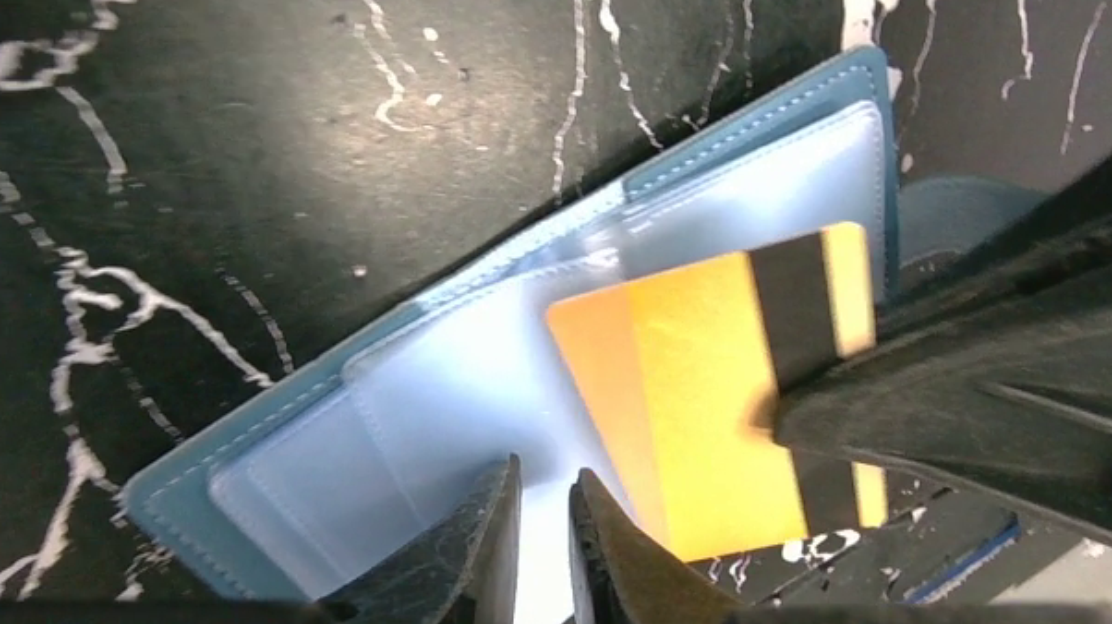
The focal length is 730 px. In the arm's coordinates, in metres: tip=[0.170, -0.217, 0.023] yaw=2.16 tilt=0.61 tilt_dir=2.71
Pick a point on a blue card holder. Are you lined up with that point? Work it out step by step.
Blue card holder: pixel (307, 484)
Where the gripper would land if lowered straight down: (541, 479)
Error right in the image ≈ -0.044 m
Error up in the image ≈ 0.015 m
Image right, in the arm's axes = (cos(yaw), sin(yaw)) = (cos(2.16), sin(2.16)) = (-0.556, 0.831)
Image up, in the arm's axes = (-sin(yaw), cos(yaw)) = (-0.831, -0.556)
Move = error right * image right + error up * image up = -0.044 * (-0.556, 0.831) + 0.015 * (-0.831, -0.556) = (0.012, -0.045) m
New position = tip + move = (0.170, -0.217) + (0.012, -0.045) = (0.182, -0.262) m
Length of the move = sqrt(0.012^2 + (-0.045)^2) = 0.047 m
Lined up (within 0.02 m)? 0.047 >= 0.02, so no
